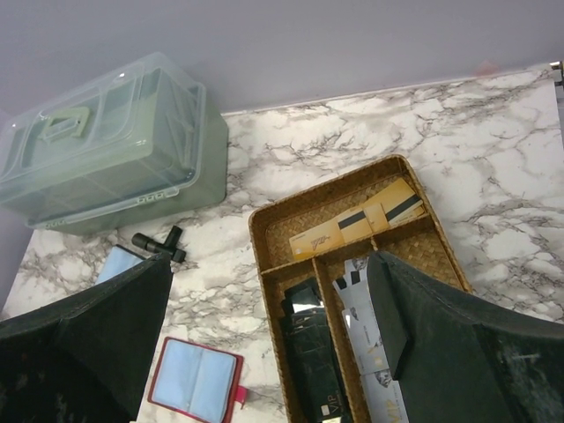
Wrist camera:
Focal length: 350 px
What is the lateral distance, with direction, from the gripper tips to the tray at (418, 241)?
Right by 0.195 m.

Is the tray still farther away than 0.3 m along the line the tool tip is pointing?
No.

